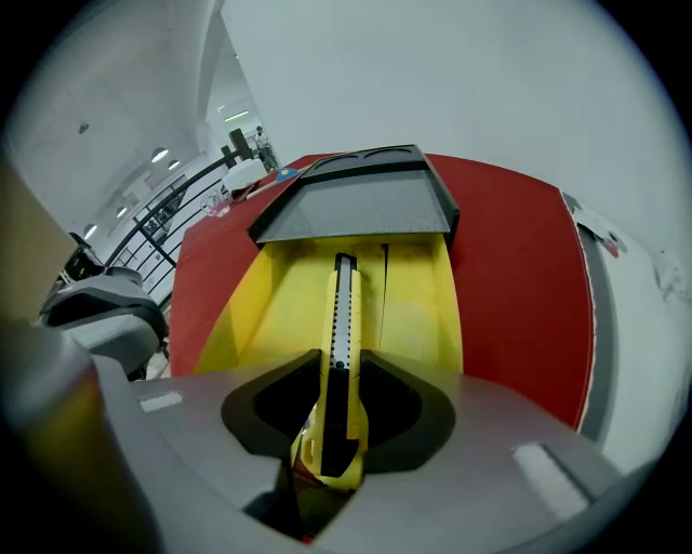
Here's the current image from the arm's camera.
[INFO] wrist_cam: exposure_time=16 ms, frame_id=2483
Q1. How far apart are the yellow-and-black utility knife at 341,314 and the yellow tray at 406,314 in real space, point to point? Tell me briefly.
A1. Around 0.064 metres, point to point.

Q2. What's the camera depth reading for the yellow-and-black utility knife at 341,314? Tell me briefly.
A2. Looks like 0.117 metres.

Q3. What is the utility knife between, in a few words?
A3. Your gripper's dark jaws

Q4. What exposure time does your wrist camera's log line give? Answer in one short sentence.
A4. The log line gives an exposure time of 16 ms.

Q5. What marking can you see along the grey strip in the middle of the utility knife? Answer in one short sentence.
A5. It has rows of small dark dots running along it.

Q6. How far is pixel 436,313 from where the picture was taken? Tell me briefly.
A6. 0.135 metres.

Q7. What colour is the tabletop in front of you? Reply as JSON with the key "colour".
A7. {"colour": "red"}

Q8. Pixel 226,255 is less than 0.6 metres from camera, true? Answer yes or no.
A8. Yes

